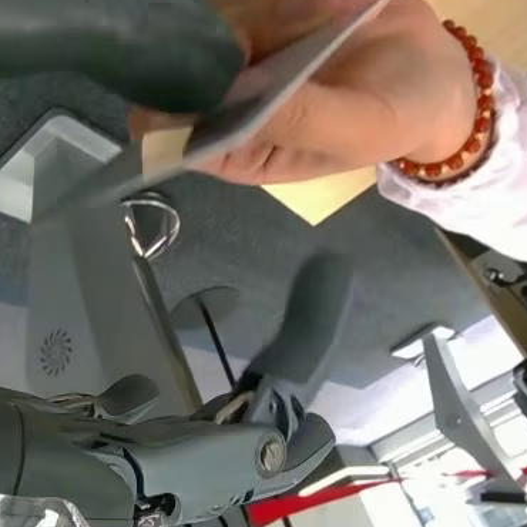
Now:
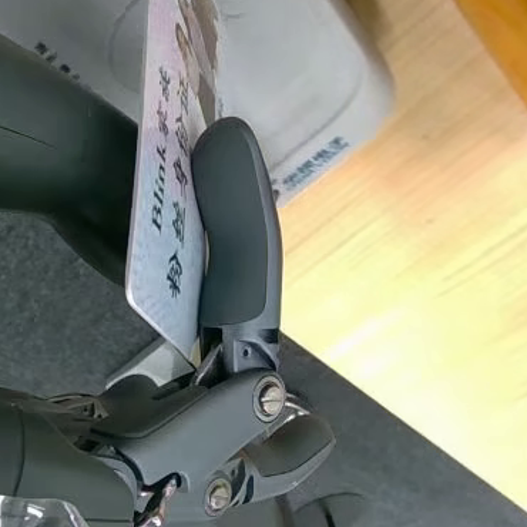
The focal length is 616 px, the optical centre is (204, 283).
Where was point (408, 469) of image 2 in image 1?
[271, 261]
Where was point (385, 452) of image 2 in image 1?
[249, 246]
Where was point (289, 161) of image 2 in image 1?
out of view
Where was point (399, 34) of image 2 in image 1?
out of view
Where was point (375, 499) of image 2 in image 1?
[245, 291]
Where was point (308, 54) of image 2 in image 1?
out of view
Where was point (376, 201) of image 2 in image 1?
out of view
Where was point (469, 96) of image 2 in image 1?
out of view
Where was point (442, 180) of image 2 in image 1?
out of view
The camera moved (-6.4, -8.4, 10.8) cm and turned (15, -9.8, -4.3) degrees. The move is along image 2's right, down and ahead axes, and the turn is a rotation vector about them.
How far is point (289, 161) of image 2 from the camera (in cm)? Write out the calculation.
In image 1: out of view, so can't triangulate
Depth by eye: about 19.7 cm
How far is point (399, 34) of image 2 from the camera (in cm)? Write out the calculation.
In image 1: out of view, so can't triangulate
Depth by eye: about 21.0 cm
